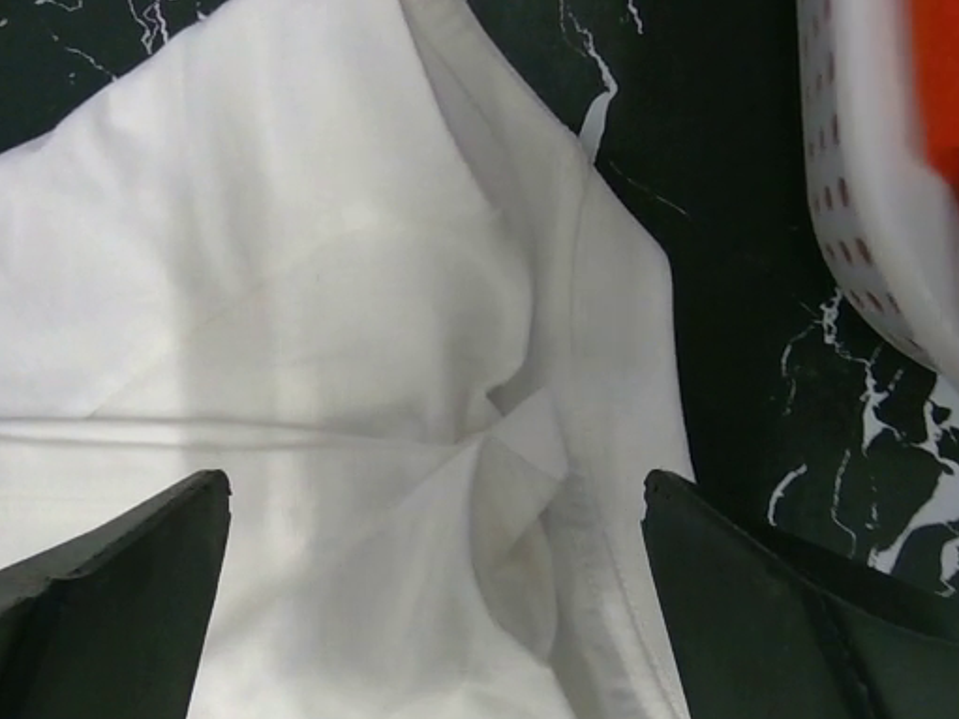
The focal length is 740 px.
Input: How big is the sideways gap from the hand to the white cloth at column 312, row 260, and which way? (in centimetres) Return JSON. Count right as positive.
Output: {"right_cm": -3.0}
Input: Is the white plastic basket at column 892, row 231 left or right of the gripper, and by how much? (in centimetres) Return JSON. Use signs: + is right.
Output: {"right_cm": 5.9}
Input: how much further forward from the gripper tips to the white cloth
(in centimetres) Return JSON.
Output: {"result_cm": 6.2}
